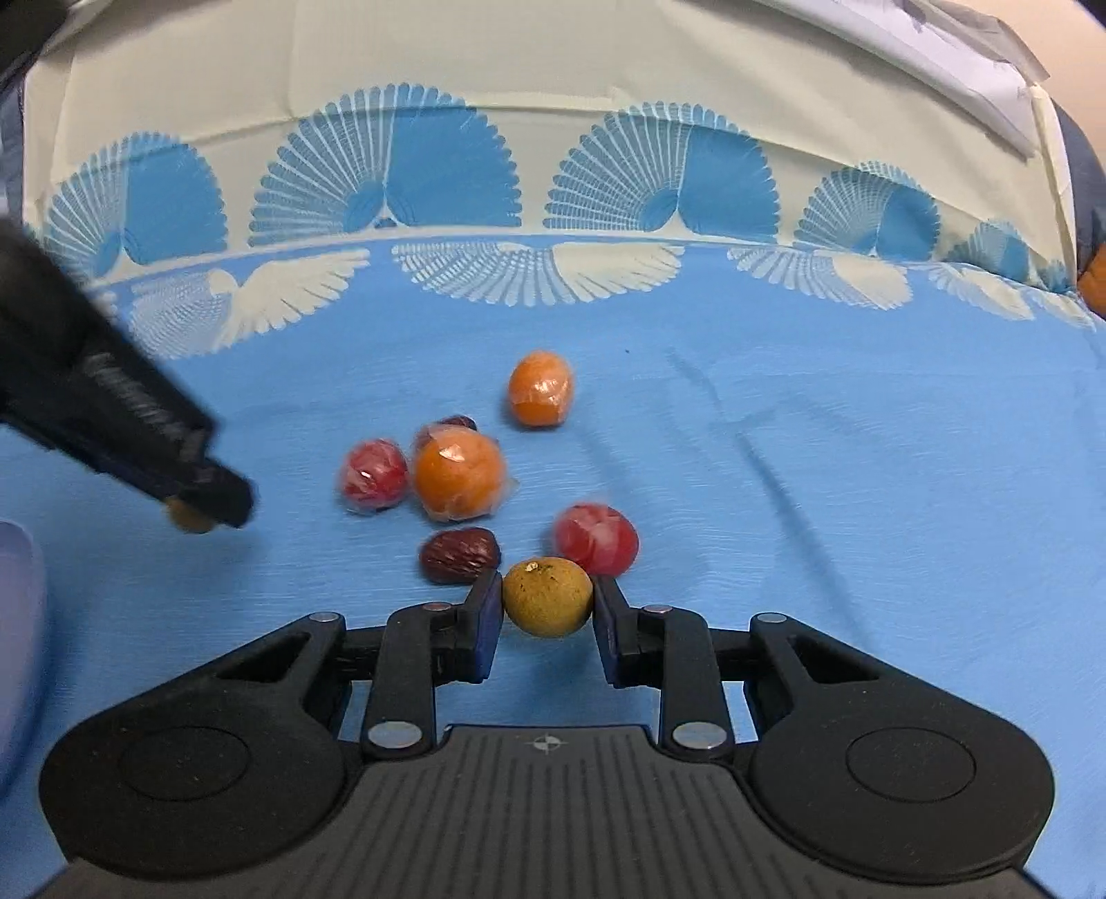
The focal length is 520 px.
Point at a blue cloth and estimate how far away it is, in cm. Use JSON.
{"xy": [896, 478], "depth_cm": 23.3}
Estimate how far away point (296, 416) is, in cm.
27.8
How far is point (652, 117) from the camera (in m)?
0.44
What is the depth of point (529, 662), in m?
0.17
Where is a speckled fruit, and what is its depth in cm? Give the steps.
Pixel: (547, 594)
Endpoints: (547, 557), (547, 637)
Size in pixels = 637 − 557 = 80 px
Physical size ≈ 2.1 cm
Distance from the camera = focal length × physical size ÷ size in pixels = 520 × 2.1 ÷ 80 = 13.7 cm
